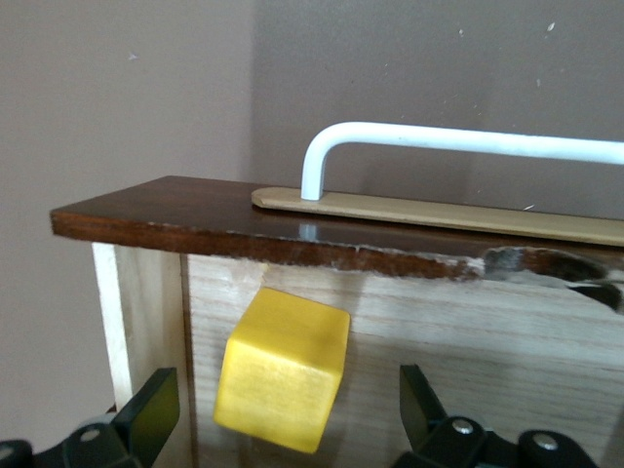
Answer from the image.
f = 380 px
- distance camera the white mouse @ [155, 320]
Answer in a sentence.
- I can't find the white mouse in this picture.
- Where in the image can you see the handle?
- [458, 141]
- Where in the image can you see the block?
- [282, 369]
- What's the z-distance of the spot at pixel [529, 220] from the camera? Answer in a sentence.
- The spot at pixel [529, 220] is at a depth of 14.5 centimeters.
